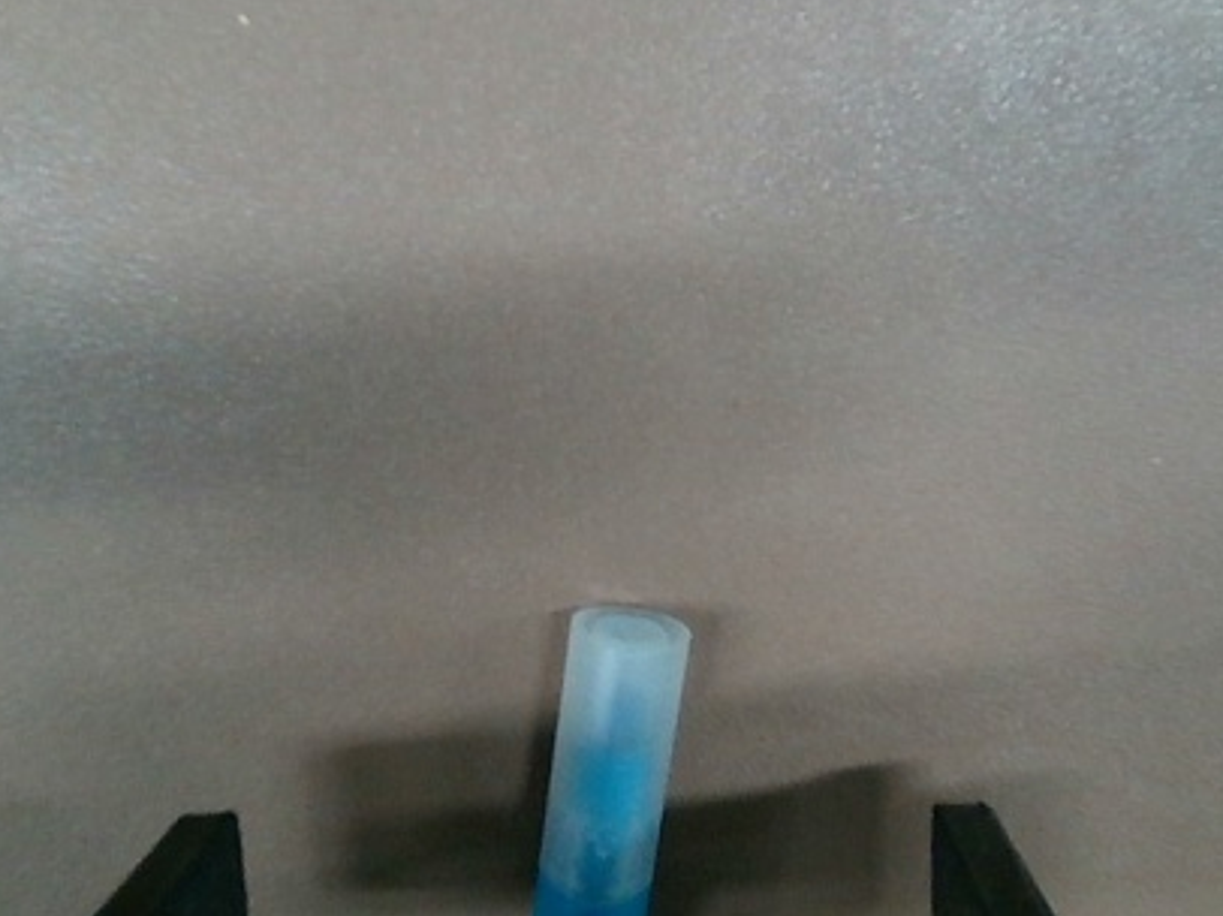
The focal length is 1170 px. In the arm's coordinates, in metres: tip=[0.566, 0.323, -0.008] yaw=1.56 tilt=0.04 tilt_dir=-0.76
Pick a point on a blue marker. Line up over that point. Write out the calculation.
Blue marker: at (603, 881)
Spot straight below the gripper: (590, 827)
Offset right in the picture ≈ 0.003 m
Offset up in the picture ≈ 0.000 m
Picture right, in the arm's axes = (cos(yaw), sin(yaw)) = (cos(1.56), sin(1.56)) = (0.011, 1.000)
Picture up, in the arm's axes = (-sin(yaw), cos(yaw)) = (-1.000, 0.011)
Move = offset right * picture right + offset up * picture up = 0.003 * (0.011, 1.000) + 0.000 * (-1.000, 0.011) = (0.000, 0.003) m
Goal = tip + move = (0.566, 0.323) + (0.000, 0.003) = (0.566, 0.326) m
Length of the move = sqrt(0.000^2 + 0.003^2) = 0.003 m
Lined up already (within 0.02 m)? 0.003 < 0.02, so yes
